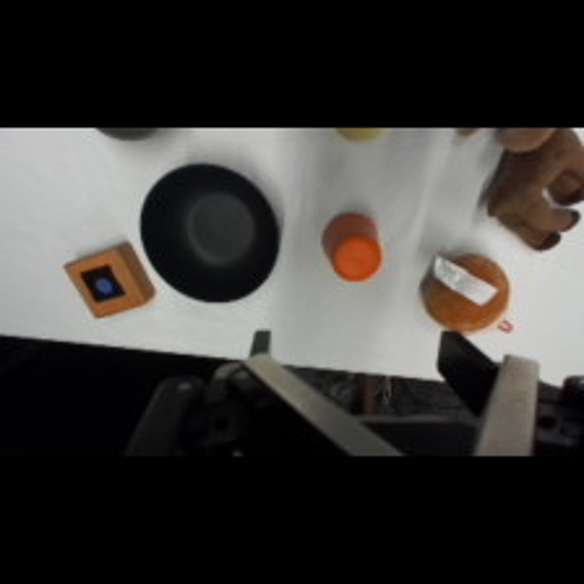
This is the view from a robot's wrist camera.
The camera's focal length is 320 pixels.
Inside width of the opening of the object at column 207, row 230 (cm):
16.5
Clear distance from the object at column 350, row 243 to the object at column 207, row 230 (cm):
5.8
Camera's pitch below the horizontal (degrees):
67
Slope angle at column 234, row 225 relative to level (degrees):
2
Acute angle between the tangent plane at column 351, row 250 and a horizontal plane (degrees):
1
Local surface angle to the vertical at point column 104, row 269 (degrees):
86
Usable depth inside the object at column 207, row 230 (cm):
5.7
